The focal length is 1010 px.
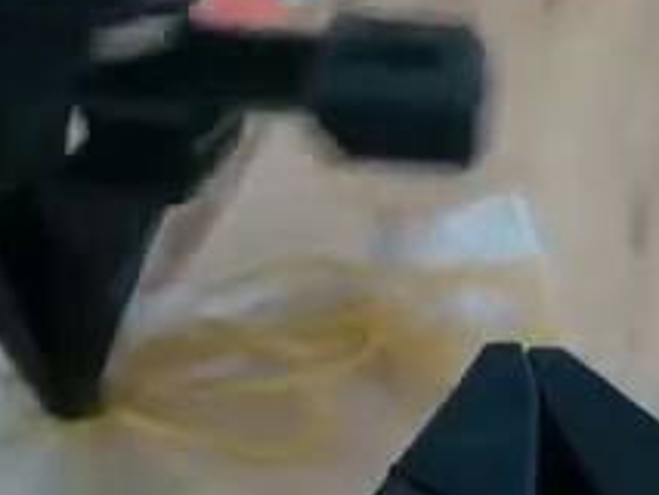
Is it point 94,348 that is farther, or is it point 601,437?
point 94,348

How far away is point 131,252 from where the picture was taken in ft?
0.73

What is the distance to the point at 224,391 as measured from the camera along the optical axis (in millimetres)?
255

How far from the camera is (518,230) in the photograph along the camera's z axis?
0.29m

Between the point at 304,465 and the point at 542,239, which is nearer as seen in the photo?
the point at 304,465

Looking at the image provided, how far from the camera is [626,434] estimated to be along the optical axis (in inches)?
3.19

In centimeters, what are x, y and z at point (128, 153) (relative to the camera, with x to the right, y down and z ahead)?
(-4.0, -1.9, 20.6)

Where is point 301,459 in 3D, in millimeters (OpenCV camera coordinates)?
(-6, 50, 239)

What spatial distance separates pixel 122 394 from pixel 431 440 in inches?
7.34

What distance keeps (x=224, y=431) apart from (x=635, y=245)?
0.411 feet

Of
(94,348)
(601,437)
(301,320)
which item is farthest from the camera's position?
(301,320)

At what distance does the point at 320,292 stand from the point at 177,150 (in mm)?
82

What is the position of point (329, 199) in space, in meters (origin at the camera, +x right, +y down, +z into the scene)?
(0.001, -0.014, 0.302)

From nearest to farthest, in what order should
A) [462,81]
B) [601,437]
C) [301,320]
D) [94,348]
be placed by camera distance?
[601,437]
[462,81]
[94,348]
[301,320]

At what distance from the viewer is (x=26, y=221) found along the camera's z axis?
21.1cm

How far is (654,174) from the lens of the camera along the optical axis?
11.82 inches

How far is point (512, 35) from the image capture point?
357 mm

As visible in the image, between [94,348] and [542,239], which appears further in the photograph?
[542,239]

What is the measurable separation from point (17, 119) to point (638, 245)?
188 mm

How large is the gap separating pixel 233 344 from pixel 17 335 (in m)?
0.06

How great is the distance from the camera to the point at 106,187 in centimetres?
20.6

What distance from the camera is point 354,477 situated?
23.3cm

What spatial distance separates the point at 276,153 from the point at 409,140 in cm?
13.9
